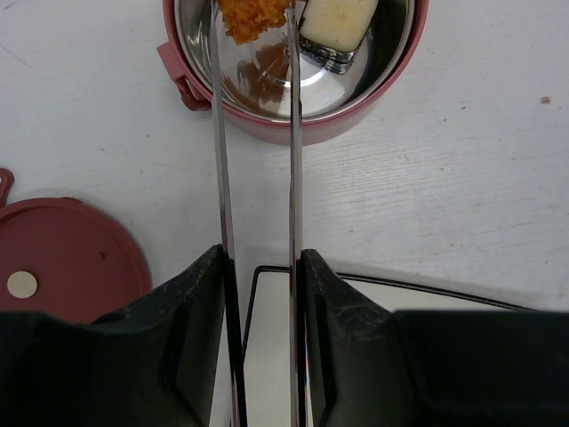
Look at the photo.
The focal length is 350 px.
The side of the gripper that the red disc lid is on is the left.
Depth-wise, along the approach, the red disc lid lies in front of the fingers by 5.6 cm.
